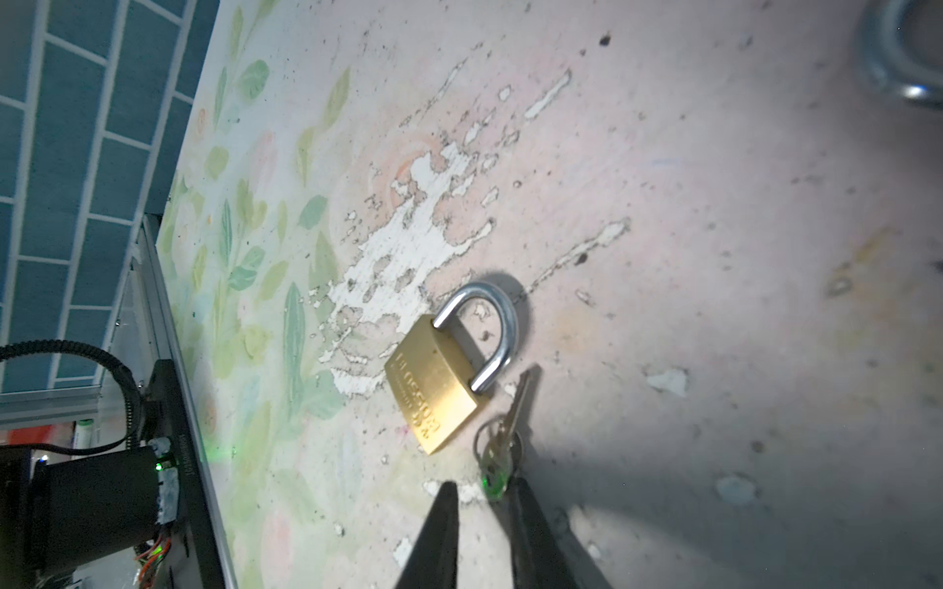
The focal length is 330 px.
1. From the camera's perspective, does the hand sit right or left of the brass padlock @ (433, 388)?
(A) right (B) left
A
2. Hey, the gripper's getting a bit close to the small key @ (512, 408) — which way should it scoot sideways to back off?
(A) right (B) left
B
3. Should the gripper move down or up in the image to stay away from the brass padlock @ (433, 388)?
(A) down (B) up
A
